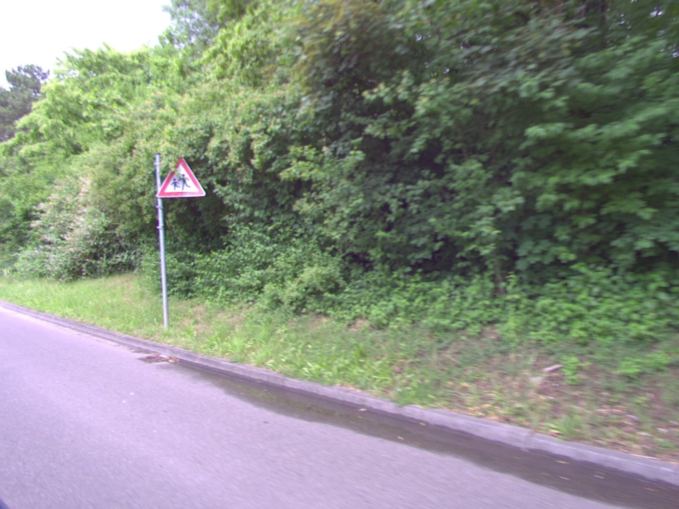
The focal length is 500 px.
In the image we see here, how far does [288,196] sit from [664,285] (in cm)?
566

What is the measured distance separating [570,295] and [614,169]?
4.69 feet

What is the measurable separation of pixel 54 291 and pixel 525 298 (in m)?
15.6

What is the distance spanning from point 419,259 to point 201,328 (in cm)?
425

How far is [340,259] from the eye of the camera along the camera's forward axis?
26.6 feet

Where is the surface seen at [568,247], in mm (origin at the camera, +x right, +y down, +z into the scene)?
(2464, -71, 5163)

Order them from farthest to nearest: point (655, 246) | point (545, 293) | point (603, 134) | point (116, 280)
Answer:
point (116, 280) → point (545, 293) → point (655, 246) → point (603, 134)

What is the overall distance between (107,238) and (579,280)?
600 inches

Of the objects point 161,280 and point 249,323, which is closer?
point 249,323

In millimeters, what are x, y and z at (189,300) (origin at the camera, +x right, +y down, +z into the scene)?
(-3229, 977, 11087)

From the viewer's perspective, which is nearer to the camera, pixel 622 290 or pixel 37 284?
pixel 622 290

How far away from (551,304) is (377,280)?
272 centimetres

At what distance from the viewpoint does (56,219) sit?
19253 millimetres

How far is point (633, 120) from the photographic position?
167 inches

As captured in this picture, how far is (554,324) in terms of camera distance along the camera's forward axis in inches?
205

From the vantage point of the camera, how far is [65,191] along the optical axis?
19.6 meters

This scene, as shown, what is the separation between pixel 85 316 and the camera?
38.9 ft

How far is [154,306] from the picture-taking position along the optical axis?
36.4 feet

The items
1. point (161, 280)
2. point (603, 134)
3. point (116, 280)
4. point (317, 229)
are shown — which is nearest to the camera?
point (603, 134)

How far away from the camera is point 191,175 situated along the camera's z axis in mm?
9278

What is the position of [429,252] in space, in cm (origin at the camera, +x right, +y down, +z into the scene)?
(138, -4, 744)

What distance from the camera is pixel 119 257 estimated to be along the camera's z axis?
16.2 meters
